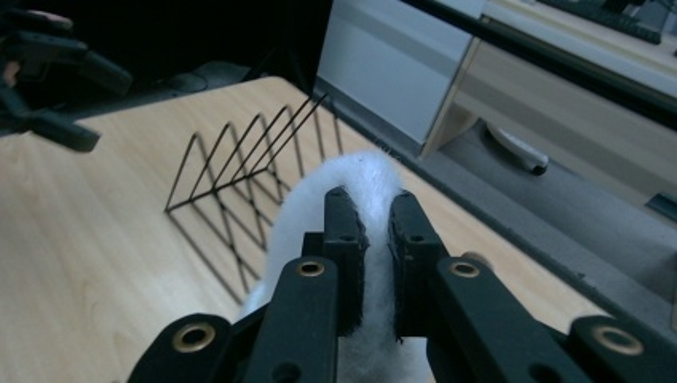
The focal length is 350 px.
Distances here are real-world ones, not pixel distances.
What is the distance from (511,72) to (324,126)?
3.172 ft

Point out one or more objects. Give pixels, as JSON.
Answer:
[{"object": "white knit", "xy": [363, 179]}]

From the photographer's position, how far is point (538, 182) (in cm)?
172.1

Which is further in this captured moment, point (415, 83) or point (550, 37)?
point (415, 83)

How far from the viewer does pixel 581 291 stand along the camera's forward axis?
1276 millimetres

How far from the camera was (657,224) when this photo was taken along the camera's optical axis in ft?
5.456

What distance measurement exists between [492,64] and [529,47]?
1.366 ft

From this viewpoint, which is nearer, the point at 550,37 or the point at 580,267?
the point at 550,37

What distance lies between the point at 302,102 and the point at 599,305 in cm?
130.3

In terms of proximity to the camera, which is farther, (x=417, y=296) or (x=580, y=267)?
(x=580, y=267)

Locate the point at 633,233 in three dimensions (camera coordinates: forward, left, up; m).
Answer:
(1.573, -1.355, -0.190)

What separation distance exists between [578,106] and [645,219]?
3.130ft

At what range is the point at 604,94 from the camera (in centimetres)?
83.7

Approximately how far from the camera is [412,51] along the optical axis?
1.479 metres

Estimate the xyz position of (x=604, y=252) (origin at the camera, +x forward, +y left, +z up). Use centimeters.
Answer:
(144.1, -112.1, -25.4)

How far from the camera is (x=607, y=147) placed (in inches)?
45.39

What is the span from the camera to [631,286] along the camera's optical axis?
133.9 centimetres

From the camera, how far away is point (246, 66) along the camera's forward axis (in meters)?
1.844
